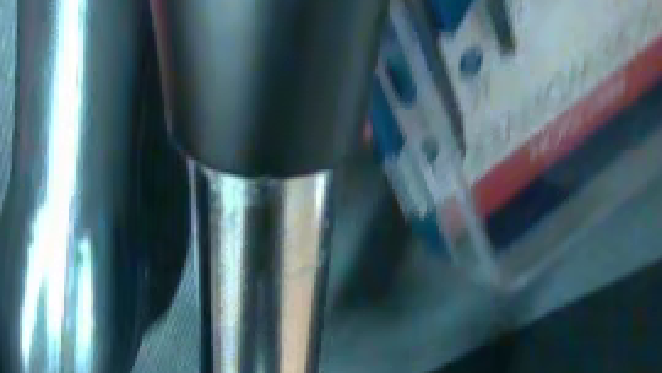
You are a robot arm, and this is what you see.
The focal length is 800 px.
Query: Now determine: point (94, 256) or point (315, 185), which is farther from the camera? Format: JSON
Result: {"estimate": "point (94, 256)"}
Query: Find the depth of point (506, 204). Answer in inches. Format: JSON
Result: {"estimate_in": 5.2}
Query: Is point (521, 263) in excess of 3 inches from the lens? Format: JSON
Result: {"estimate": true}
